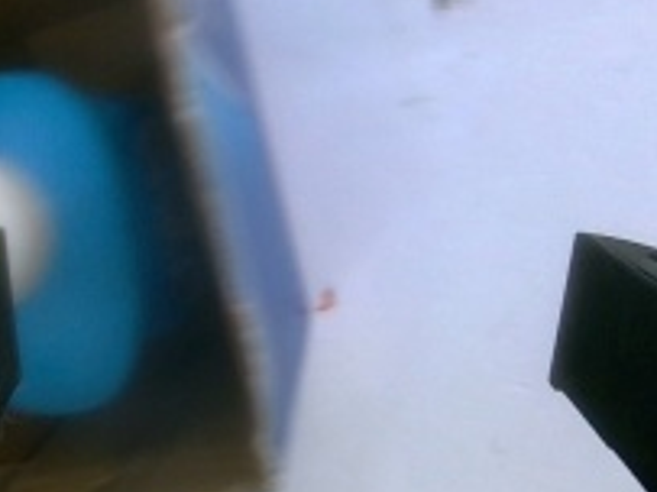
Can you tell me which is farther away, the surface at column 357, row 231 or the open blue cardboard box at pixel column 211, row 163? the surface at column 357, row 231
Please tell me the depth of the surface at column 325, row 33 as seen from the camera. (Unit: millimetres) 303 millimetres
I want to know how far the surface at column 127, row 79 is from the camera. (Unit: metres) 0.298 metres
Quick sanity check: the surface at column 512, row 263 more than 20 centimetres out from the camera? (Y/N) Y
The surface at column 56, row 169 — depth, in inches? 5.7 inches
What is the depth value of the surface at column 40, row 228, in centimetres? 13.6 centimetres
